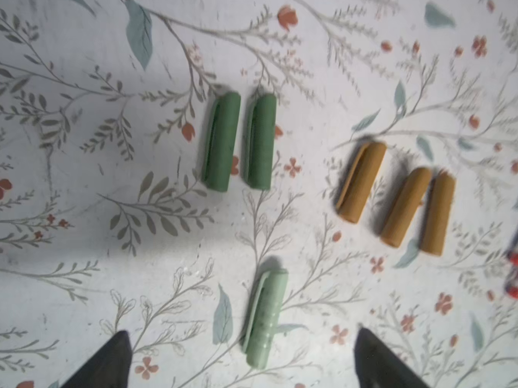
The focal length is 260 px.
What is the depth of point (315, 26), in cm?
18.1
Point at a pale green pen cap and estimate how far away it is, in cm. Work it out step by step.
Location: (266, 317)
Opposite edges: (247, 309), (279, 317)
Apparent size = √((279 − 247)² + (317 − 309)²) = 33 px
Actual size ≈ 2.0 cm
Distance from the camera = focal length × actual size / apparent size = 260 × 2.0 / 33 = 15.8 cm
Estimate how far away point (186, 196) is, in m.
0.16
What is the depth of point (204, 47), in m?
0.16
